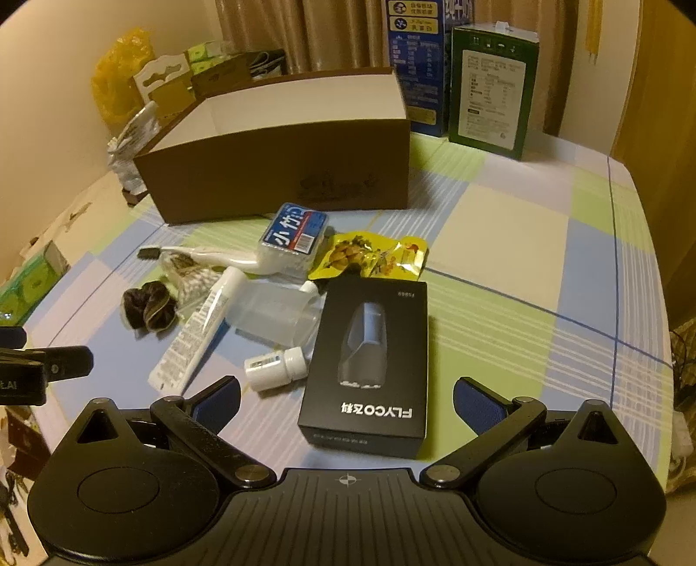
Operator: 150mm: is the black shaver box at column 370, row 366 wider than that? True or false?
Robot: False
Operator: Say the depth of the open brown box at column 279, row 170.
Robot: About 331mm
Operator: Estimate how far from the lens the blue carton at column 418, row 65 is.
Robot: About 391mm
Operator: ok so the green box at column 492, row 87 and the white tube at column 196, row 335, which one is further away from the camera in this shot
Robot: The green box
